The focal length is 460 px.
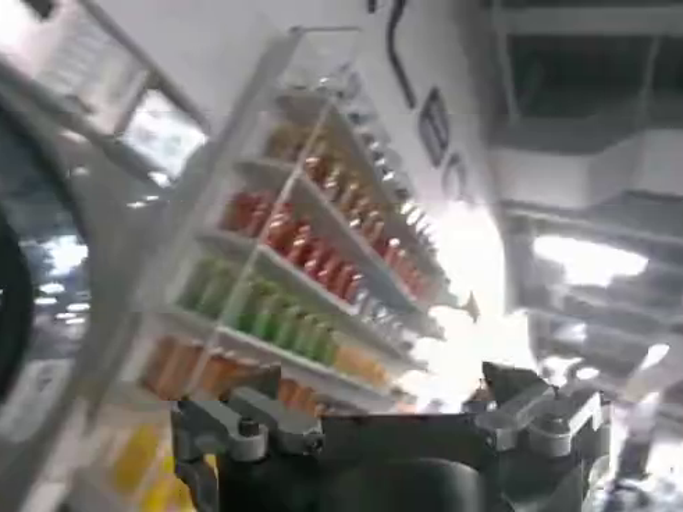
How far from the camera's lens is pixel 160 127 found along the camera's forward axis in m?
0.645

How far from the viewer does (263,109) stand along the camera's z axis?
185.8 cm

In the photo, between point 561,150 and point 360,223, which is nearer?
point 360,223

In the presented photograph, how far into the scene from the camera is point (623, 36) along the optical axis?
3958 millimetres

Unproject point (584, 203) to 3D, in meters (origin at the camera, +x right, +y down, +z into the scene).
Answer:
(2.698, -0.576, 4.956)

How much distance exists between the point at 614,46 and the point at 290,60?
11.939ft

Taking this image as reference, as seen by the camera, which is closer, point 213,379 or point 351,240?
point 213,379

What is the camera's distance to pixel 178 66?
1.624 meters

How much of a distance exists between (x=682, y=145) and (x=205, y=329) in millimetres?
4567

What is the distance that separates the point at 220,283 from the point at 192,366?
0.302m

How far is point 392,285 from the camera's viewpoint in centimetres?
276.5

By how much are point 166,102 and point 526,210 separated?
5941mm

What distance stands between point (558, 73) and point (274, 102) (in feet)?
13.041

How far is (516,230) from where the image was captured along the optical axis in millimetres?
6882

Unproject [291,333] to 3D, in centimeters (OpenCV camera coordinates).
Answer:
(-21.2, 33.3, 199.5)

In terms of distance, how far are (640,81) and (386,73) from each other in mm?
3075

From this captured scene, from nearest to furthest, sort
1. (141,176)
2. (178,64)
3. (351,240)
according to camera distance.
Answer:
(141,176) < (178,64) < (351,240)

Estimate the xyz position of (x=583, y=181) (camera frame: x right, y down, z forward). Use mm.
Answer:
(2477, -759, 4580)

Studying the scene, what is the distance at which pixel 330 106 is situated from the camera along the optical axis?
5.762 ft

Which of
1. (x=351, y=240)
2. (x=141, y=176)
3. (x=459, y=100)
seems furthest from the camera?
(x=459, y=100)

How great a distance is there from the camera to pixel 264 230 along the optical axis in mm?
1636

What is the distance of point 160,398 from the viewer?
1588mm

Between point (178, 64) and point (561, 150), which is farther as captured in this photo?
point (561, 150)
